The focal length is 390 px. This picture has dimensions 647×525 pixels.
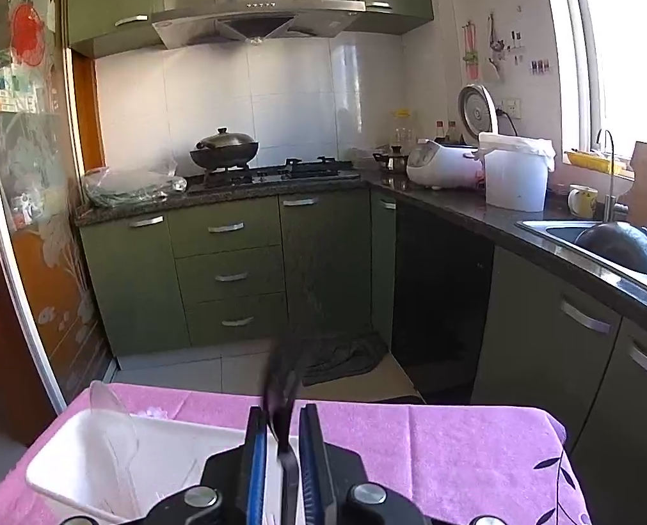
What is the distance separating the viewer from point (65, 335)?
1246 mm

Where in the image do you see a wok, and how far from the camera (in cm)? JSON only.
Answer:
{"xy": [226, 150], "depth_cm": 167.0}

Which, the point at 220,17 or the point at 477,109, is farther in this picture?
the point at 220,17

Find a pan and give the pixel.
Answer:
(626,246)

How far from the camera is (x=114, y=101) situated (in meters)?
1.796

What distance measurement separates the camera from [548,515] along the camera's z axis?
249 millimetres

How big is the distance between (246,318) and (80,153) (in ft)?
3.737

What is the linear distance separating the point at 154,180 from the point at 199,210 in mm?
289

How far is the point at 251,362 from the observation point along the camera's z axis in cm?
177.6

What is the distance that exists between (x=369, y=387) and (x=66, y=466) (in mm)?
1522

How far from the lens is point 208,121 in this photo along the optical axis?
1963 mm

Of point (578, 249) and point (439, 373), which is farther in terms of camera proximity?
point (439, 373)

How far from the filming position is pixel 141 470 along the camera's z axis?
0.173m

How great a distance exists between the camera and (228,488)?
0.249ft

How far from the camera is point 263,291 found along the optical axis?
68.94 inches

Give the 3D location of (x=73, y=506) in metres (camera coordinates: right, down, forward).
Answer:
(-0.104, 0.100, 0.117)

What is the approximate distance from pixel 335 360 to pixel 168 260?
0.872 m

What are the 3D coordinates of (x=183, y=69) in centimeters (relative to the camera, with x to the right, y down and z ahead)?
(-70.5, -106.9, 184.7)

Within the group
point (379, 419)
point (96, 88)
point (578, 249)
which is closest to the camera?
point (379, 419)
